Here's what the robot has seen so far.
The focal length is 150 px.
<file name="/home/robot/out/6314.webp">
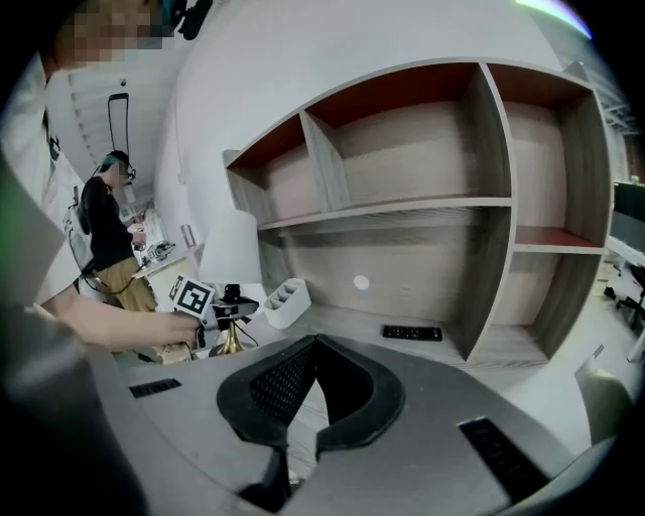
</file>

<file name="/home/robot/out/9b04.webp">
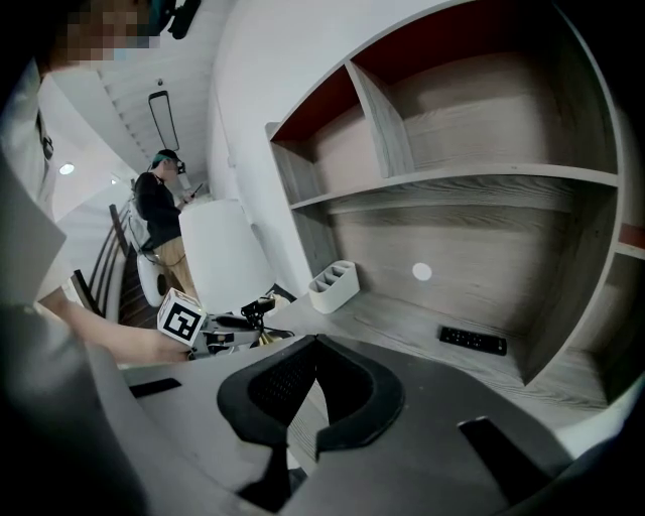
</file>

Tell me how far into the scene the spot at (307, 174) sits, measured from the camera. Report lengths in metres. 0.458 m.
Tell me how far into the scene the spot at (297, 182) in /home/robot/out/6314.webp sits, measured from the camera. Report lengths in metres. 0.435 m.
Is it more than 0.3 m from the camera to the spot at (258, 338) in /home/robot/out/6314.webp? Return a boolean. True
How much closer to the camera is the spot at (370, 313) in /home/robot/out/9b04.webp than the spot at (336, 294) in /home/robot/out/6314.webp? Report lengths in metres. 0.108 m.
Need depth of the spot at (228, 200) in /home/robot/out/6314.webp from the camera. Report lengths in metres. 0.680 m.
